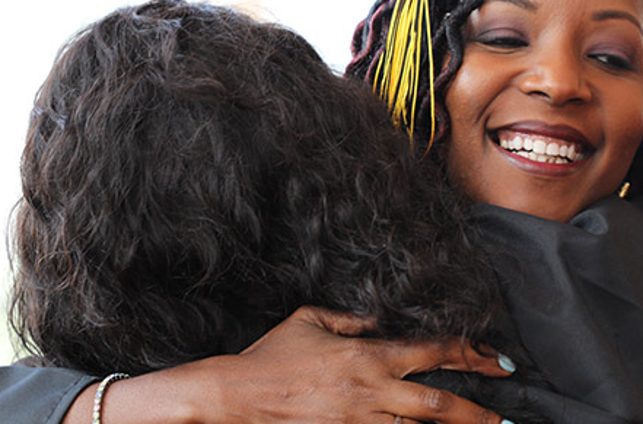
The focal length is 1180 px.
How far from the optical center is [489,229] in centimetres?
142

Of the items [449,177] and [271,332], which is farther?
[449,177]

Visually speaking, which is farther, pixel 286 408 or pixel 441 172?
pixel 441 172

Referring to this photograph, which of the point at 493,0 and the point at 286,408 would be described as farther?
the point at 493,0

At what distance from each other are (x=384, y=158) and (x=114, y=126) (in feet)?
0.97

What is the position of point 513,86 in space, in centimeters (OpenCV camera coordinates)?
(24, -16, 149)

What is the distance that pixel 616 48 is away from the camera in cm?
149

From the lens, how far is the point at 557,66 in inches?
56.9

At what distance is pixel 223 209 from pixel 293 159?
90 millimetres

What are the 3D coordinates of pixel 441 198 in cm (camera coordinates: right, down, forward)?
(14, -2, 137)

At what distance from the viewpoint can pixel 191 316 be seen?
128 cm

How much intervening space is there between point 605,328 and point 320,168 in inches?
14.6

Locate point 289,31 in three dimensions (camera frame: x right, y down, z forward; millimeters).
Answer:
(-37, -206, 1350)

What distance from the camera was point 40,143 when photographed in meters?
1.28

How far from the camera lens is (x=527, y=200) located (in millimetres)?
1524

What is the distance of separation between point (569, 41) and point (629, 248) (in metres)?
0.28

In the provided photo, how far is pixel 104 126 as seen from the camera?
121 centimetres

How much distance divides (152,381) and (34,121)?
1.02ft

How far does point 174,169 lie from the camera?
1.20 meters

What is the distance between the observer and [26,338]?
56.2 inches

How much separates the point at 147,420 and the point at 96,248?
181 mm
